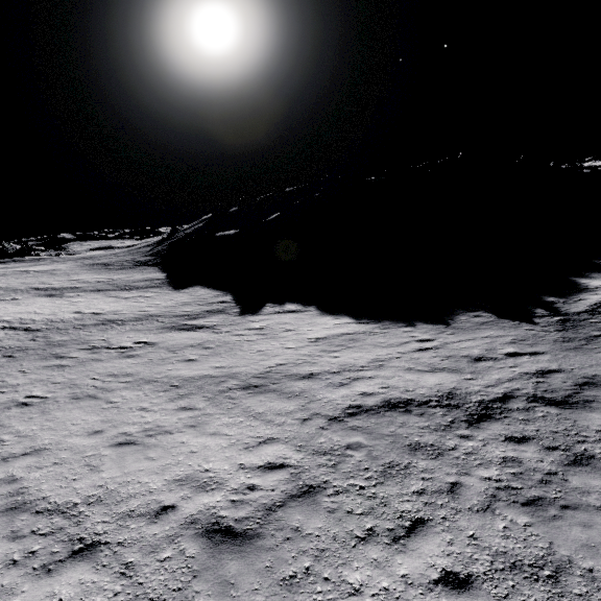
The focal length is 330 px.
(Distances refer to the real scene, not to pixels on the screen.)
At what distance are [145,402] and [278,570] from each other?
295 inches

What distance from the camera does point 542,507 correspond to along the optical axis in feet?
19.7

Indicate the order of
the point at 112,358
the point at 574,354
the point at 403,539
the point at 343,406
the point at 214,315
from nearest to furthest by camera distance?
the point at 403,539 < the point at 343,406 < the point at 574,354 < the point at 112,358 < the point at 214,315

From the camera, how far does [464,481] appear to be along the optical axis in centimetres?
679

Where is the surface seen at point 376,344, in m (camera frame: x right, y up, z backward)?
(3.35, -2.01, -14.65)

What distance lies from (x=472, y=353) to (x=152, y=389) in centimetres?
1194

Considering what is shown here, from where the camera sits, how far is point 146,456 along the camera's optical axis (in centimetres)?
821

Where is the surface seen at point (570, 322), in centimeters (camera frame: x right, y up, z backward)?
(1153, -101, -1405)

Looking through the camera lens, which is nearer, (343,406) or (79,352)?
(343,406)

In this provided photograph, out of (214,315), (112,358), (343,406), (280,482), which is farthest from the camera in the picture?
(214,315)

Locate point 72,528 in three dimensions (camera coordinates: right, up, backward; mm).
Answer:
(-4241, -4269, -6169)

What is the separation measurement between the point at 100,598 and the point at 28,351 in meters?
15.2

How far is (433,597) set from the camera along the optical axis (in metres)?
4.73

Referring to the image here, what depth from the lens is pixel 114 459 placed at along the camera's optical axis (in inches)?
320

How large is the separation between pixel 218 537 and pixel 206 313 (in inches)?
716

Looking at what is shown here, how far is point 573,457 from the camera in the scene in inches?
278

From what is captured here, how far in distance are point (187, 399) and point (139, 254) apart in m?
58.4

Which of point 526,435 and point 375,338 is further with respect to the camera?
point 375,338

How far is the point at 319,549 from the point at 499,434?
5300 mm

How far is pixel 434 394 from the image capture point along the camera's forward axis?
10150 millimetres

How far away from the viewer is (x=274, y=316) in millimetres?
20819

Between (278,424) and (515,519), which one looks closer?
(515,519)

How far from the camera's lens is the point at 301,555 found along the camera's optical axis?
5.49m
